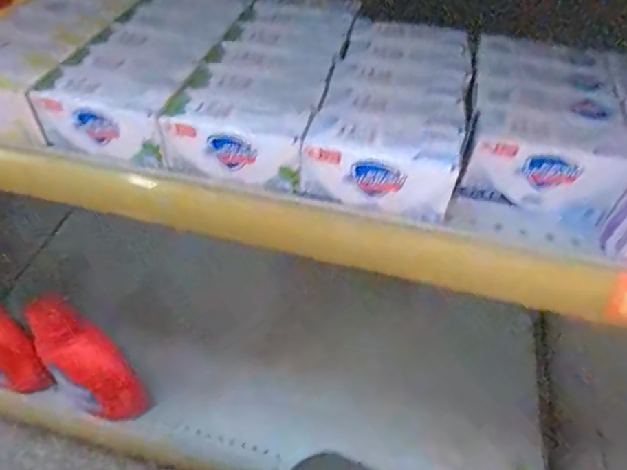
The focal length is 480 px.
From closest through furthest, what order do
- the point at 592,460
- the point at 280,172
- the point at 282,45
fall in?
the point at 280,172 → the point at 282,45 → the point at 592,460

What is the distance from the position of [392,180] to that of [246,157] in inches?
3.81

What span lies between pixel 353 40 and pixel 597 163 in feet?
0.653

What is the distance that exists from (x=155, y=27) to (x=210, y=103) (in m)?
0.131

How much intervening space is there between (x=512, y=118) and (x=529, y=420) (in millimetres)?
599

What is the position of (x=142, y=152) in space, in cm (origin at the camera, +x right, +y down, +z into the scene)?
(-12.0, -5.8, 33.3)

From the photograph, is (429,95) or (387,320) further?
(387,320)

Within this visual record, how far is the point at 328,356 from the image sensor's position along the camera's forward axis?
2.664 ft

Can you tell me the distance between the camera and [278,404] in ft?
2.681

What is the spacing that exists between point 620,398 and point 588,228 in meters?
0.524

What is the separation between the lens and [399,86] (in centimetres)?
34.8

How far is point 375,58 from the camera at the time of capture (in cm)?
37.3

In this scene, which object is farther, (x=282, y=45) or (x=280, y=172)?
(x=282, y=45)

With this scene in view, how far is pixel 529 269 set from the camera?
1.070 ft

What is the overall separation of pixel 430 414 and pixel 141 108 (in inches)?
27.07

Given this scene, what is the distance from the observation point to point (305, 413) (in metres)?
0.817

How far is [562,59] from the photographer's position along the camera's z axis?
0.387 meters

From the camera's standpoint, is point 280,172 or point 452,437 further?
point 452,437

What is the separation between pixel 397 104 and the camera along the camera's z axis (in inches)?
13.18

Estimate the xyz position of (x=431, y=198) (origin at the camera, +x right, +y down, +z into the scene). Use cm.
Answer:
(7.4, -2.3, 30.8)

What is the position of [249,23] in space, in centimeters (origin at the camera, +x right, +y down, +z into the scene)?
(-5.5, -18.1, 40.6)

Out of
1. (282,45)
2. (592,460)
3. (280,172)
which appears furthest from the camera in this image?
(592,460)

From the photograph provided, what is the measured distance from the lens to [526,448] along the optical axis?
762mm
